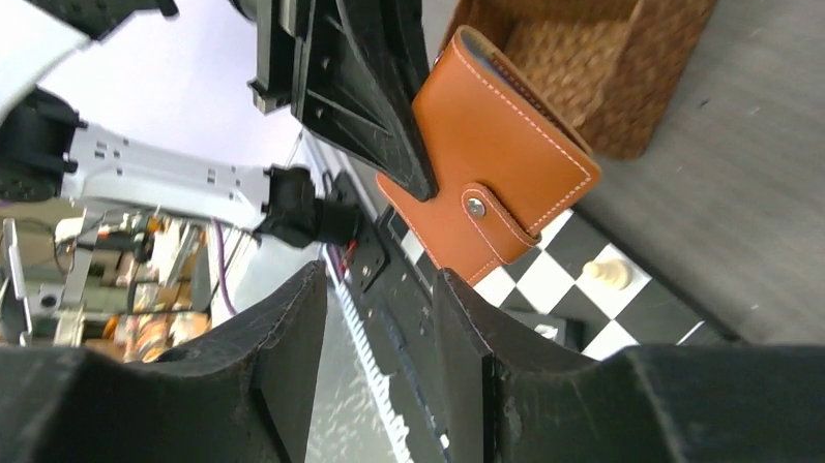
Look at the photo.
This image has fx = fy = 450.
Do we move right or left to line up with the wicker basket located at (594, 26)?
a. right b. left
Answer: a.
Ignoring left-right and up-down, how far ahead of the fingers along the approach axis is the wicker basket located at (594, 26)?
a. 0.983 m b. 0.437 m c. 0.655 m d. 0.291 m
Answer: d.
